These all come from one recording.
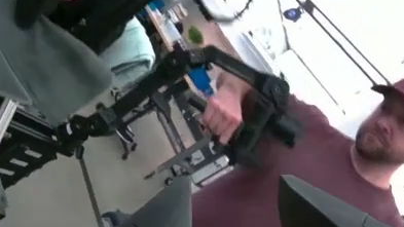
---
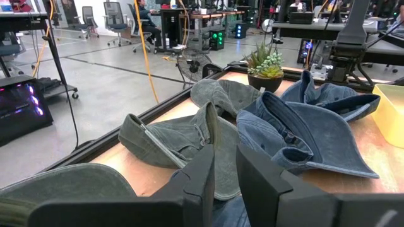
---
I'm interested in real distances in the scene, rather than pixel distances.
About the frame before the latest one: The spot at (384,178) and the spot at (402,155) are 6.4 centimeters apart.
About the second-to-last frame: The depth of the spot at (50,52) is 33.0 centimeters.
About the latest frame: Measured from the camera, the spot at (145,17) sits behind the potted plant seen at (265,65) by 450.0 centimeters.
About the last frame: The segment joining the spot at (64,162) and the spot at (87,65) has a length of 448.2 centimeters.
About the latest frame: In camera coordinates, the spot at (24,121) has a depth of 184.6 centimeters.
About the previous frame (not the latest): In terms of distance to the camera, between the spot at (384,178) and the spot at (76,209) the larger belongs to the spot at (76,209).
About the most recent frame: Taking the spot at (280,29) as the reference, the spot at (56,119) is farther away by 102.5 centimeters.
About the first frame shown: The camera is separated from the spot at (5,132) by 71.6 centimeters.
